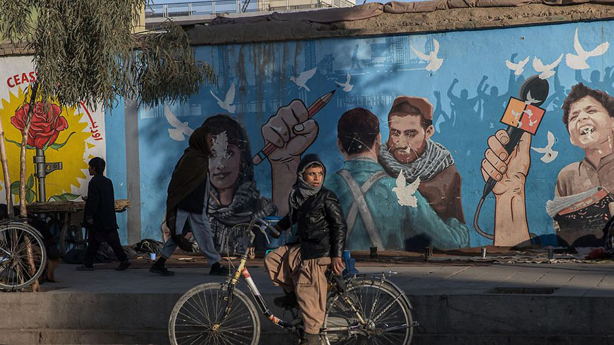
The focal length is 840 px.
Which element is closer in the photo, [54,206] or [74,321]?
[74,321]

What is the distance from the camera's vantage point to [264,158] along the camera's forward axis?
1366 centimetres

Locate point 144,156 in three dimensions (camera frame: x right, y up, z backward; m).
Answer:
(-2.78, 0.27, -14.30)

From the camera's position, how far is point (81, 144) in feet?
47.8

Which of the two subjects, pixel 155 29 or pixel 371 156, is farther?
pixel 371 156

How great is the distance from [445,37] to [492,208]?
2.76 m

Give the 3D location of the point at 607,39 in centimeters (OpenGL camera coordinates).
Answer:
(440, 196, -1226)

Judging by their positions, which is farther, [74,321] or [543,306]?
[74,321]

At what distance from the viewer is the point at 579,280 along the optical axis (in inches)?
343

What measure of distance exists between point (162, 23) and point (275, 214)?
4133 mm

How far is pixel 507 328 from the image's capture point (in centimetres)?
726

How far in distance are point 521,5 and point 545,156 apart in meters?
2.33

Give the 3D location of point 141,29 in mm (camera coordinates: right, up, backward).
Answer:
(-3661, 3179, -18516)

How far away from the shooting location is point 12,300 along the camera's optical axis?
8.70 meters

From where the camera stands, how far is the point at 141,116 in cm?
1429

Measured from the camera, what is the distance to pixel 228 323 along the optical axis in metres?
6.63

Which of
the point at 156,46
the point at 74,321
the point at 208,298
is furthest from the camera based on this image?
the point at 156,46

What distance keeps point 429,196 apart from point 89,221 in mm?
5126

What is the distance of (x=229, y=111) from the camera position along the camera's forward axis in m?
13.8

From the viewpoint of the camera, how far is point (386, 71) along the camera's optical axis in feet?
43.3

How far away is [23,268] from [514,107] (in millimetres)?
7428

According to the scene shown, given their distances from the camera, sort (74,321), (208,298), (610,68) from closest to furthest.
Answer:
(208,298) < (74,321) < (610,68)

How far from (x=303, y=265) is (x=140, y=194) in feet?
27.7
